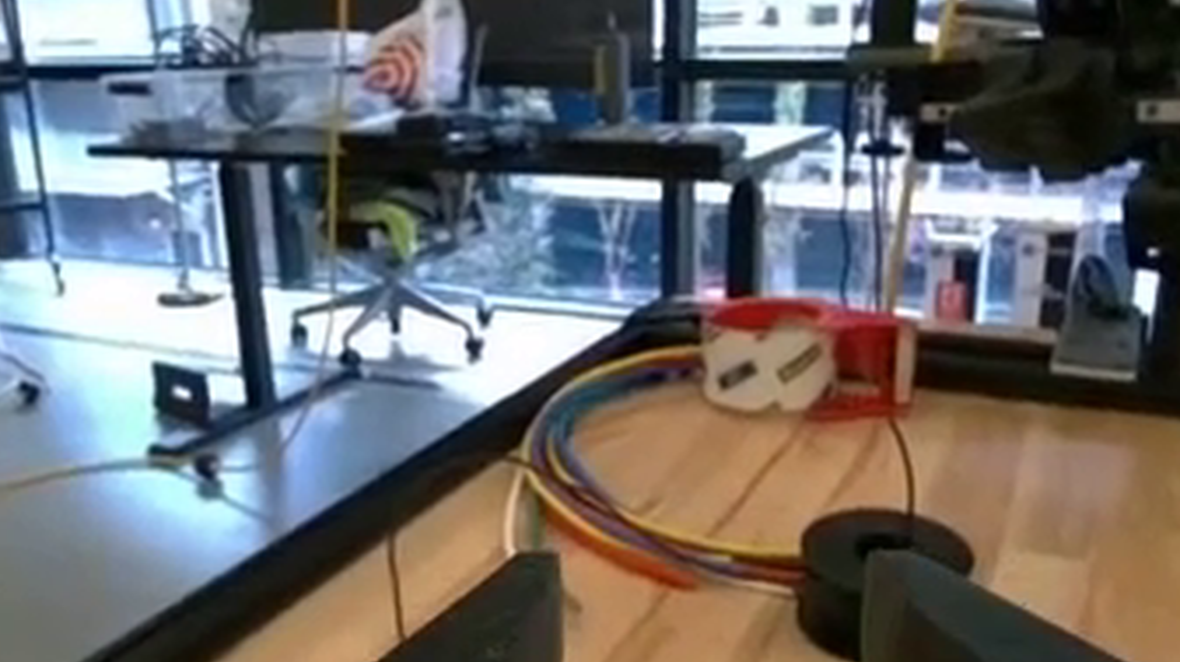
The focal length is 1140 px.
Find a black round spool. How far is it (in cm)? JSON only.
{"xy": [835, 600], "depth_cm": 44.3}
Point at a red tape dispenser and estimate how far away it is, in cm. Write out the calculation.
Position in the image: (810, 359)
Opposite edges: (701, 348), (910, 368)
Apparent size = √((910 − 701)² + (368 − 348)²) = 210 px
Physical size ≈ 12.9 cm
Depth = focal length × physical size ÷ apparent size = 1140 × 12.9 ÷ 210 = 70.0 cm
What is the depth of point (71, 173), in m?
4.431
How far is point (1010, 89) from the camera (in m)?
0.557
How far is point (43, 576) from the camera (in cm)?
226.3
